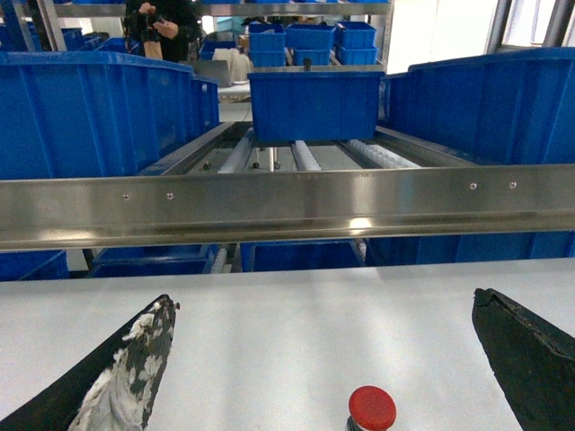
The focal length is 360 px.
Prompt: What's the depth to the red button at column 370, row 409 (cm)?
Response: 28.8 centimeters

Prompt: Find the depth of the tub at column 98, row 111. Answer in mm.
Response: 439 millimeters

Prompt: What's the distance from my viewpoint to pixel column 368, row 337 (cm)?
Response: 45.3 centimeters

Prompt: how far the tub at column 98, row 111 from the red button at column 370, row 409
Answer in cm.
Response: 44.0 centimeters

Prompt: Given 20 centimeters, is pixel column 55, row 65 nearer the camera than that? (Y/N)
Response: N

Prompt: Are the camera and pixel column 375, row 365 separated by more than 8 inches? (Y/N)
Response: Y

